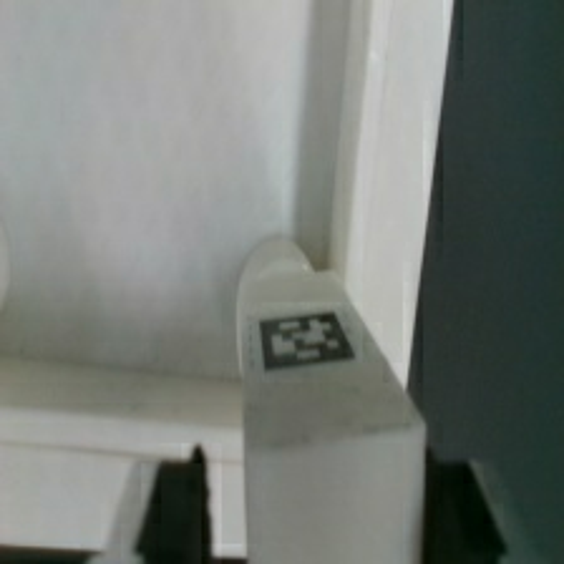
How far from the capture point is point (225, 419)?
5.61 inches

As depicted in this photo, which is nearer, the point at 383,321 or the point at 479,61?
the point at 383,321

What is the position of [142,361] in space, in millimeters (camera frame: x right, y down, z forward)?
(-56, 18, 156)

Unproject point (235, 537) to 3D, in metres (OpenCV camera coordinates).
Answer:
(-0.018, 0.052, 0.142)

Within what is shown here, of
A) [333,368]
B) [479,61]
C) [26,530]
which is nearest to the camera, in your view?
[333,368]

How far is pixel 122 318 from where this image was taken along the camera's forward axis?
0.153m

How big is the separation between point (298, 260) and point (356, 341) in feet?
0.177

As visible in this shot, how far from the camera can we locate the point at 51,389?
0.455 ft

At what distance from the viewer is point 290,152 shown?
0.506ft

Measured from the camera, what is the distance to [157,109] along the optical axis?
0.145 meters

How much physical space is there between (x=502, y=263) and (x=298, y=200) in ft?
0.310

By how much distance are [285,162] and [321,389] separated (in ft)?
0.289

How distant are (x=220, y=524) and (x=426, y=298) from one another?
0.331ft

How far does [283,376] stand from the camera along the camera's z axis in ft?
0.275

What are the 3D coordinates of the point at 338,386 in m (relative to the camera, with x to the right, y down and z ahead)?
(0.010, 0.011, 0.073)

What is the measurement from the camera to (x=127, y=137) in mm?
145

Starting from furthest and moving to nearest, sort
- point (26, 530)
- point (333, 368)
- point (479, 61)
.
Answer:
point (479, 61) > point (26, 530) > point (333, 368)

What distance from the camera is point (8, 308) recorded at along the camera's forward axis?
14.6 centimetres

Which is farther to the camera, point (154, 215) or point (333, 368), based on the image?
point (154, 215)

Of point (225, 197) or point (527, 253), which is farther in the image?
point (527, 253)

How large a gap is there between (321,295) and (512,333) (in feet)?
0.387

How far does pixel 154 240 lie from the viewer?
151mm
